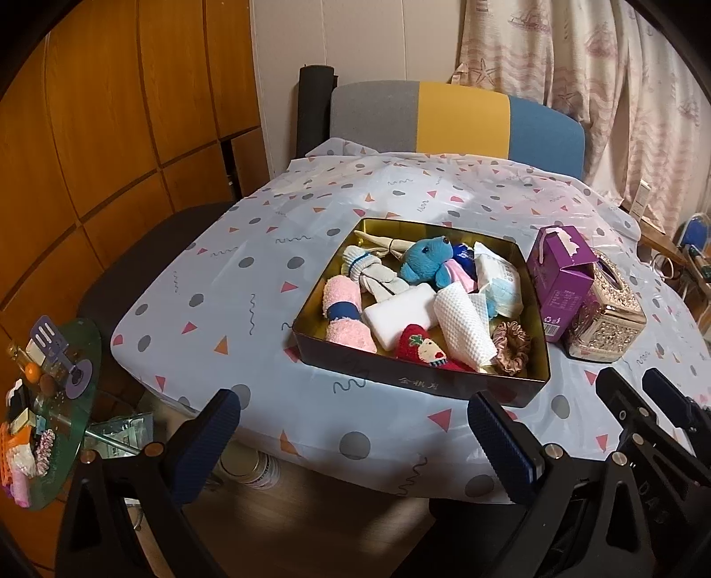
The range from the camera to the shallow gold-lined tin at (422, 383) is 26.5 cm.
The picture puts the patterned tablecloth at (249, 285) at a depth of 43.3 cm.
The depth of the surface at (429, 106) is 83.8 cm.
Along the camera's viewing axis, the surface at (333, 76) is 95.0 cm out.
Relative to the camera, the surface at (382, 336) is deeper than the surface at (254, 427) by 4.6 cm.
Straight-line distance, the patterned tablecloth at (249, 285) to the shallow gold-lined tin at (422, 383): 31.8 cm.
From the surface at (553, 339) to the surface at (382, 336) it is 24.8 cm.
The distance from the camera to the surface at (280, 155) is 139.7 cm.
